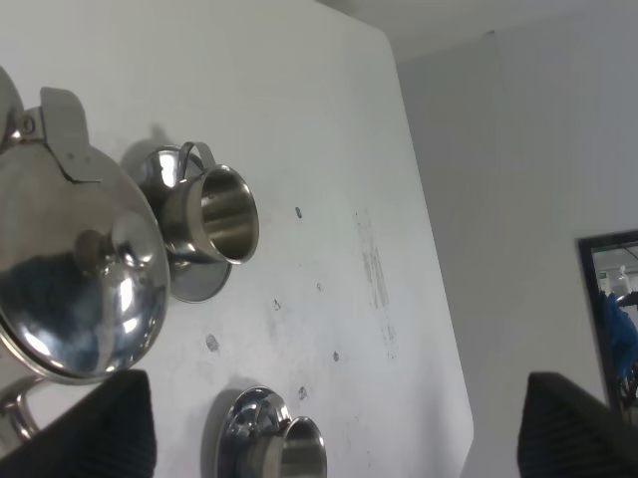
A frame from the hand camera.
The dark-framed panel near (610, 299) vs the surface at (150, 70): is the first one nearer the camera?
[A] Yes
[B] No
[B]
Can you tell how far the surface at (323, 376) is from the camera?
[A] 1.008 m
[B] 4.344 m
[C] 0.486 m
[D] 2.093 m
[C]
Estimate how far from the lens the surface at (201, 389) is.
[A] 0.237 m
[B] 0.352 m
[B]
